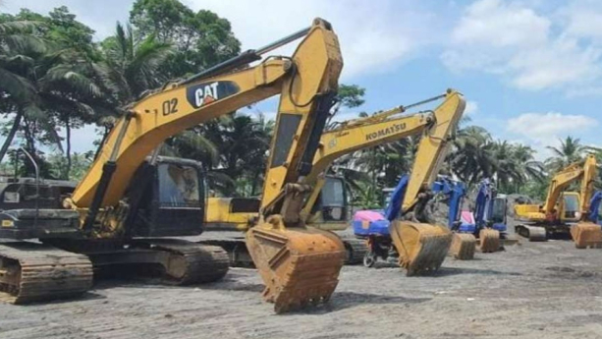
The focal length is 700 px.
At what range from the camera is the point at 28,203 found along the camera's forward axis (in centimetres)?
1007

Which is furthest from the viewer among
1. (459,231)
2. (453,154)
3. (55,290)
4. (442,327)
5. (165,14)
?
(453,154)

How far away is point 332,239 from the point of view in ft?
27.8

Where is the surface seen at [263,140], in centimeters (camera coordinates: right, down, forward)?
(-189, -149, 3540)

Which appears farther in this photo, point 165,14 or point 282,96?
point 165,14

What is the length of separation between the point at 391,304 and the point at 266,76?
337 centimetres

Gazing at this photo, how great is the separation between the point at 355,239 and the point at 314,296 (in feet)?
25.8

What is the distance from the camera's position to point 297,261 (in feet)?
25.3

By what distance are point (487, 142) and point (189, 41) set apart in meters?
28.0

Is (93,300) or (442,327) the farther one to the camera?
(93,300)

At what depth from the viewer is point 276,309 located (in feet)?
26.3

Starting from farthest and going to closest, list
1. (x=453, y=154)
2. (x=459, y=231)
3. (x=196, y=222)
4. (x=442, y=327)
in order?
1. (x=453, y=154)
2. (x=459, y=231)
3. (x=196, y=222)
4. (x=442, y=327)

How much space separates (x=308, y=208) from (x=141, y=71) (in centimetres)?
1558

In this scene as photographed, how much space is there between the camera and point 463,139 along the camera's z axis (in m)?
52.6

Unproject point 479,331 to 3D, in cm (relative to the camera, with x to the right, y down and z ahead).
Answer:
(188, 170, 732)

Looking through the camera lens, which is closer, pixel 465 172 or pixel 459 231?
pixel 459 231

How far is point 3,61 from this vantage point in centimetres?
2622

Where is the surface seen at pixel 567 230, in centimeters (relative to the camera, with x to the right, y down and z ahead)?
(1138, 260, 2976)

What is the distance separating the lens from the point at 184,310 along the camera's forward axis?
27.6 feet

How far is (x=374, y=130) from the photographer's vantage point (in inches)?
557

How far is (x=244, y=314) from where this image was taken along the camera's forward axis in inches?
319

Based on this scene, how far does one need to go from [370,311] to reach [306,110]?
2546mm

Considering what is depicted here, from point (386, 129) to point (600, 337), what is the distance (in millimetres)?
7491
